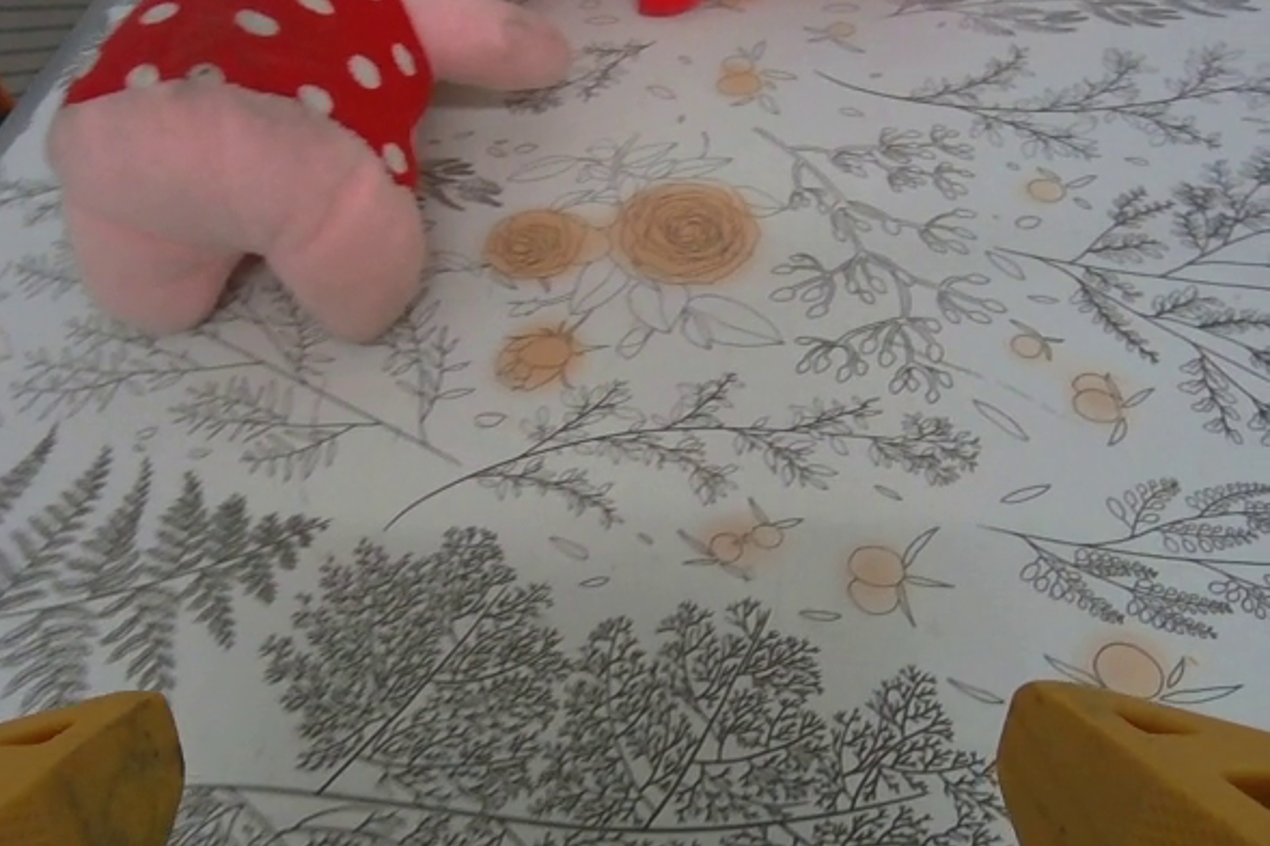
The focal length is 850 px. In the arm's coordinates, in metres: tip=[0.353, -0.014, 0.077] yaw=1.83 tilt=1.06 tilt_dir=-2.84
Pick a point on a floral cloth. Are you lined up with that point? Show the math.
Floral cloth: at (818, 404)
Going straight down, the gripper lands at: (623, 837)
Offset right in the picture ≈ 0.049 m
Offset up in the picture ≈ 0.090 m
Picture right, in the arm's axes = (cos(yaw), sin(yaw)) = (cos(1.83), sin(1.83)) = (-0.256, 0.967)
Picture up, in the arm's axes = (-sin(yaw), cos(yaw)) = (-0.967, -0.256)
Move = offset right × picture right + offset up × picture up = 0.049 × (-0.256, 0.967) + 0.090 × (-0.967, -0.256) = (-0.100, 0.024) m
New position = tip + move = (0.353, -0.014) + (-0.100, 0.024) = (0.253, 0.010) m
Length of the move = √((-0.100)² + 0.024²) = 0.103 m
Lined up (within 0.02 m)? 0.103 ≥ 0.02, so no
